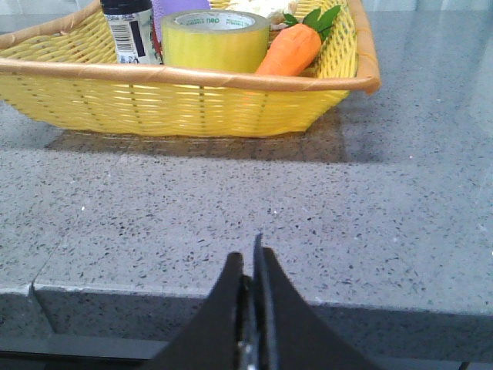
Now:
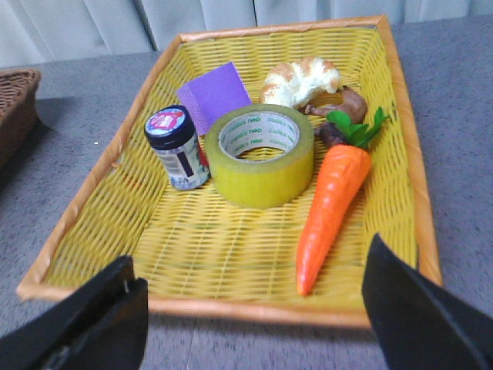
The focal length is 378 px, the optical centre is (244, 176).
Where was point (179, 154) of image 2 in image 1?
[132, 22]
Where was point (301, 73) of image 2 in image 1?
out of view
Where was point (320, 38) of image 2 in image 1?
out of view
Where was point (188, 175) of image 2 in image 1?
[139, 54]
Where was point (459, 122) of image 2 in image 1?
[404, 54]
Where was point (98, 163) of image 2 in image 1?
[46, 24]
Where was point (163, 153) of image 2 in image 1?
[116, 18]
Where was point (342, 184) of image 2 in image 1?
[292, 46]
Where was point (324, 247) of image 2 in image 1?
hidden
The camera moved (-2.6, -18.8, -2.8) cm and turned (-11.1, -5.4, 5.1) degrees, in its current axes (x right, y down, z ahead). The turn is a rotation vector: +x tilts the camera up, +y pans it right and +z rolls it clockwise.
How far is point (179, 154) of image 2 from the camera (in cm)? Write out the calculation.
Match in image 1: (132, 22)
Lens distortion: small
Without the rotation = (132, 22) rotated by (11.1, 5.4, -5.1) degrees = (143, -56)
Parallax in y = -56 - 154 = -210 px
Pixels from centre = -56 - 176 = -232 px
Depth = (focal length × move down - pixels from centre × move ahead) / parallax = (378 × (-18.8) - (-232) × (-2.8)) / (-210) = (-7106.4 - 649.6) / (-210) = -7756 / (-210) = 36.9 cm
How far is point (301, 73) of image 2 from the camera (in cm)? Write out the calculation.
Match in image 1: out of view, so can't triangulate
Estimated depth ≈ 44.4 cm
